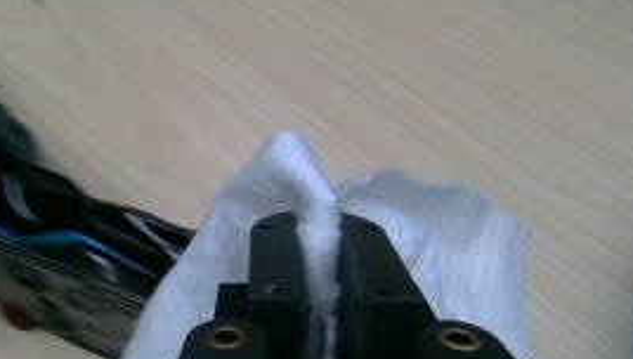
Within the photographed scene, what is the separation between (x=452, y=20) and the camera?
1.083ft

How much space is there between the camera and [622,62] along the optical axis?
0.323 m

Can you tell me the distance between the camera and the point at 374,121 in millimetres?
259

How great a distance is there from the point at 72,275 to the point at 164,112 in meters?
0.131

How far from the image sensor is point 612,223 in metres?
0.237

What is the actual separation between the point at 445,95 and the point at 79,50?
0.194 metres

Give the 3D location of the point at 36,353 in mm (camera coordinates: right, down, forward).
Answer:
(-94, 58, 159)

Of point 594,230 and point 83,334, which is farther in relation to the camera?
point 594,230

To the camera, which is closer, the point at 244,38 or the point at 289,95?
the point at 289,95

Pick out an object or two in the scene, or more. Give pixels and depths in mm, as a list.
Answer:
- car (57, 272): 125 mm
- wipe (423, 242): 134 mm

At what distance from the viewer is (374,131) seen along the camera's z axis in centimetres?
25.4

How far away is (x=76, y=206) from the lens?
5.30 inches

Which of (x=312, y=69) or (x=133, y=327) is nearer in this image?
(x=133, y=327)

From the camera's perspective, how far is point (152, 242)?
0.127 meters

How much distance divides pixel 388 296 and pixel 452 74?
0.783 ft

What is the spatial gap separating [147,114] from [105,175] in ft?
0.138

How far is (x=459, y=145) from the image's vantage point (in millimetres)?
257

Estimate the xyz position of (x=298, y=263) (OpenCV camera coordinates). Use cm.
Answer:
(-0.3, 1.4, 8.2)
